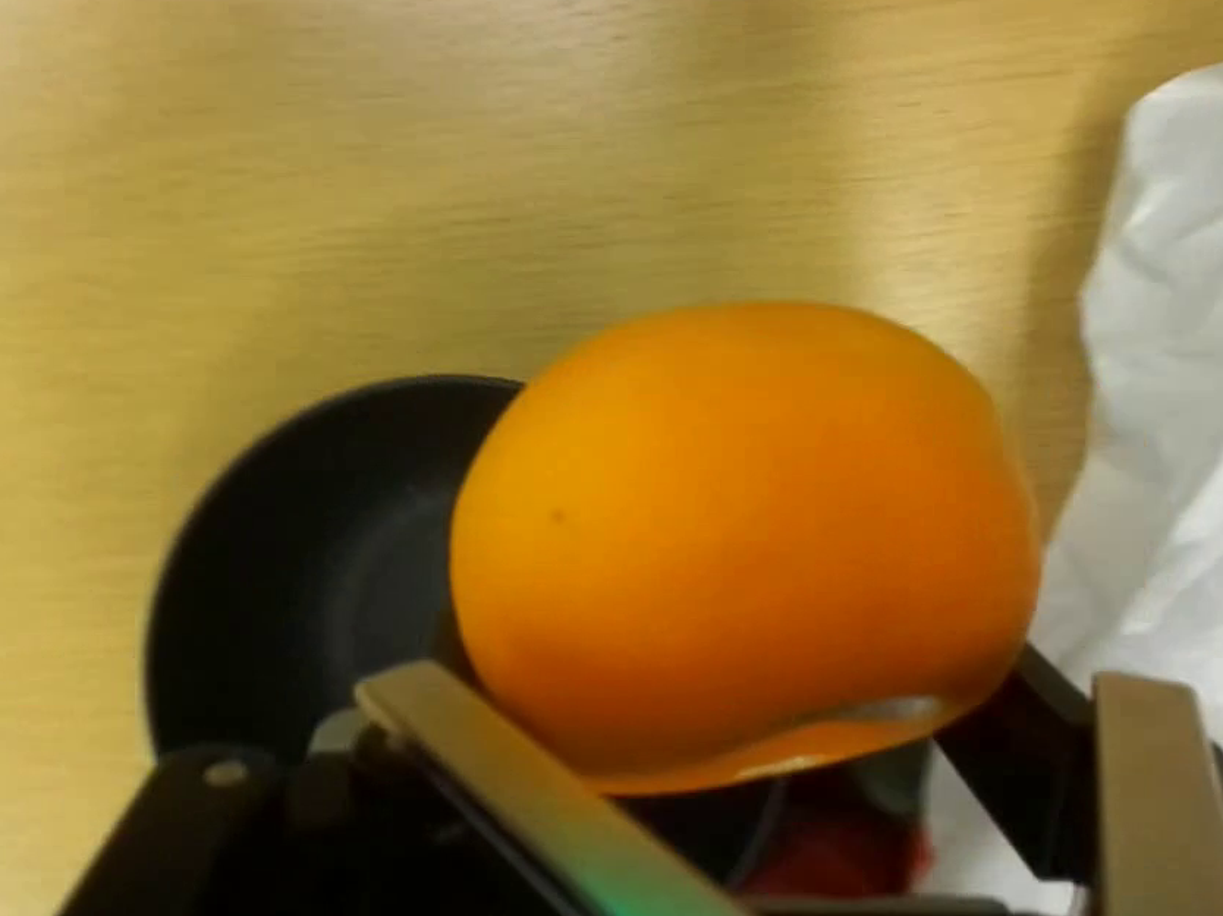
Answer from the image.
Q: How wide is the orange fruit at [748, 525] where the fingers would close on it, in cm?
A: About 7.0 cm across.
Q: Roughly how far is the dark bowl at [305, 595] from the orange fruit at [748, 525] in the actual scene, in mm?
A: Somewhere around 233 mm.
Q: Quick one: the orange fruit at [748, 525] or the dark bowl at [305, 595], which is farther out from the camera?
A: The more distant is the dark bowl.
